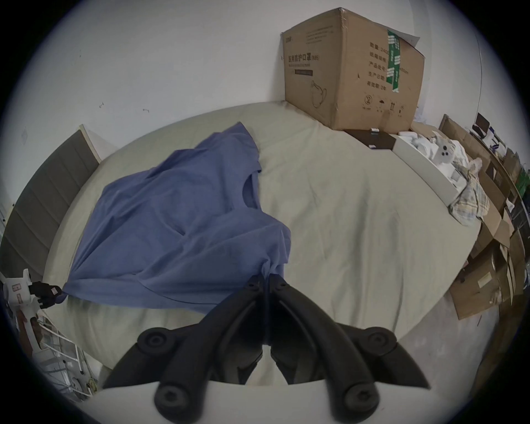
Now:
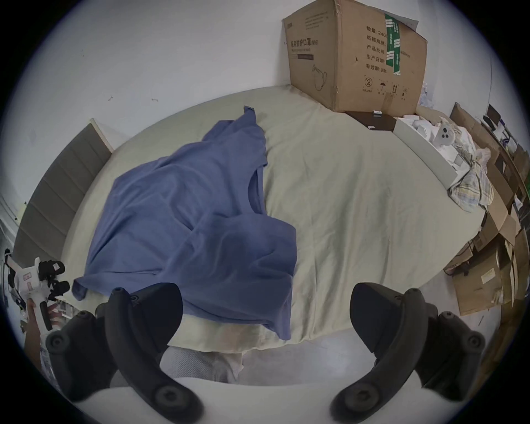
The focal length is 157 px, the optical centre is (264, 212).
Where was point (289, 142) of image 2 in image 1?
[291, 162]
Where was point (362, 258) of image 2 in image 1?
[378, 291]
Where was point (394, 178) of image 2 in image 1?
[400, 200]
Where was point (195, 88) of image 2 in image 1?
[187, 100]
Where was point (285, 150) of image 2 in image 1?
[287, 171]
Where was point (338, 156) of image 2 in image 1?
[344, 179]
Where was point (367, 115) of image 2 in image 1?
[365, 133]
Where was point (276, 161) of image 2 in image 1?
[278, 183]
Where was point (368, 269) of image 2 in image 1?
[385, 301]
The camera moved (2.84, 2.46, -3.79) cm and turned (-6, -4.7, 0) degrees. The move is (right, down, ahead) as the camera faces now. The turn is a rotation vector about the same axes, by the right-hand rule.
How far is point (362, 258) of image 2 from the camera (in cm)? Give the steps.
Same point in image 1: (378, 291)
Lens distortion: too large to triangulate
Depth by eye ≈ 20.0 cm
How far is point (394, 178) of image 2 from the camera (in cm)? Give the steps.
Same point in image 1: (400, 200)
Lens distortion: too large to triangulate
Depth by eye ≈ 27.6 cm
